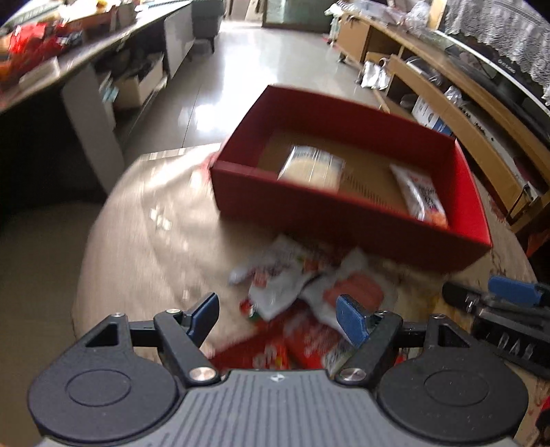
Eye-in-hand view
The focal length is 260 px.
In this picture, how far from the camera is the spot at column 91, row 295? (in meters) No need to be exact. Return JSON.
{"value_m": 0.19}
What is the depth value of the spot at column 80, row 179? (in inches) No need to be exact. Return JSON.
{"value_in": 15}
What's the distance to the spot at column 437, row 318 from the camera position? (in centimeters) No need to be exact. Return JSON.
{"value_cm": 9}
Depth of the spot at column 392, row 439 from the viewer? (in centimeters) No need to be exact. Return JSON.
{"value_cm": 4}
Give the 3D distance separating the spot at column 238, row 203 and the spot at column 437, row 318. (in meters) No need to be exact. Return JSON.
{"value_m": 0.18}
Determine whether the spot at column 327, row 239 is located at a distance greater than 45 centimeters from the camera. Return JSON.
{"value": false}
